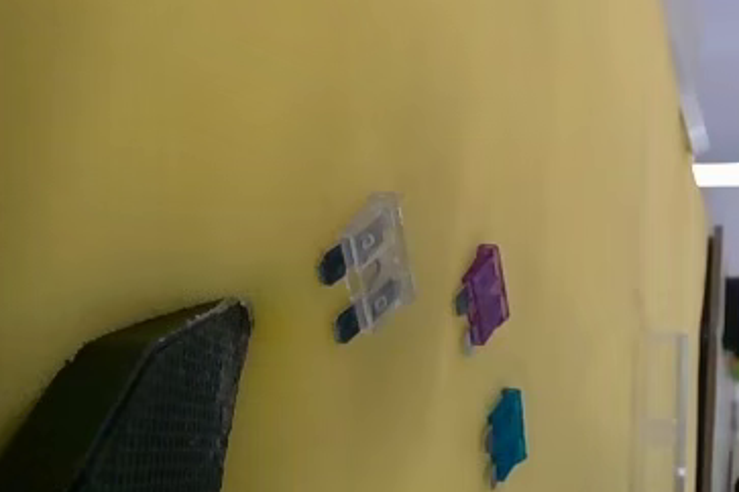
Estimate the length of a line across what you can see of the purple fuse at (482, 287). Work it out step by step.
Real size: about 2.2 cm
Edge pixels: (482, 244), (482, 344)
Size in pixels = 344 - 244 = 100 px
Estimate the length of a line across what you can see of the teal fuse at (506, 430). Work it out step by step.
Real size: about 2.3 cm
Edge pixels: (506, 389), (506, 480)
Size in pixels = 480 - 389 = 91 px
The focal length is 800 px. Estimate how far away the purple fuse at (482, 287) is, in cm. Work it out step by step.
Depth = focal length * real size / size in pixels = 800 * 2.2 / 100 = 17.6 cm
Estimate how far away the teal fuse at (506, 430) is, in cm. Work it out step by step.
Depth = focal length * real size / size in pixels = 800 * 2.3 / 91 = 20.2 cm
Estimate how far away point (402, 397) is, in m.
0.144
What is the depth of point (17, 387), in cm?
7.1
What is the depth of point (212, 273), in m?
0.097
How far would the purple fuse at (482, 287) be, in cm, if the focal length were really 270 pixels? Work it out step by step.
Depth = focal length * real size / size in pixels = 270 * 2.2 / 100 = 5.9 cm
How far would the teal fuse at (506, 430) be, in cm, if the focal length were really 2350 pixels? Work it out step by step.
Depth = focal length * real size / size in pixels = 2350 * 2.3 / 91 = 59.4 cm
